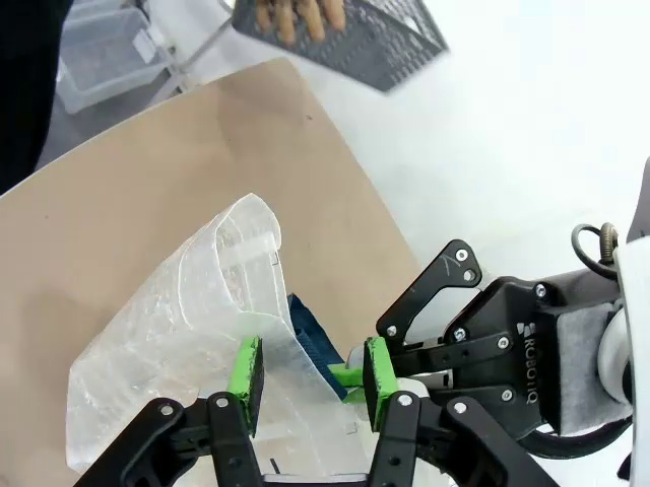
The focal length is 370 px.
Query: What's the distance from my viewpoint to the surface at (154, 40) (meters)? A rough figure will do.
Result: 1.31 meters.
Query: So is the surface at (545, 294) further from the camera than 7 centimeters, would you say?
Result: Yep.
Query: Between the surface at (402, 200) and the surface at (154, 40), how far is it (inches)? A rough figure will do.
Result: 49 inches.
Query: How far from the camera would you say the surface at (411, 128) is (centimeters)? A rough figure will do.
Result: 116 centimeters.
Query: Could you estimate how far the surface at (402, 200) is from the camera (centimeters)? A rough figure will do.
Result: 132 centimeters.
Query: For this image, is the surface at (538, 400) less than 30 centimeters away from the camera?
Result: Yep.
